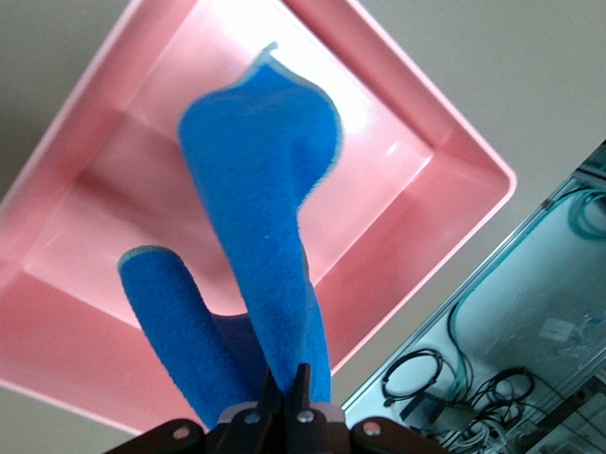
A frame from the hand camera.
Does the blue cloth seen at (261, 224) lie beyond 30 cm of the camera?
no

Of pixel (320, 323) and pixel (290, 78), which sits deeper in the scene?
pixel (290, 78)

Checking: how far is the pink bin seen at (449, 153) from pixel (454, 270) in centimeters?
13.9

Need the farther of pixel (266, 288) and pixel (479, 442) from the camera.
pixel (479, 442)

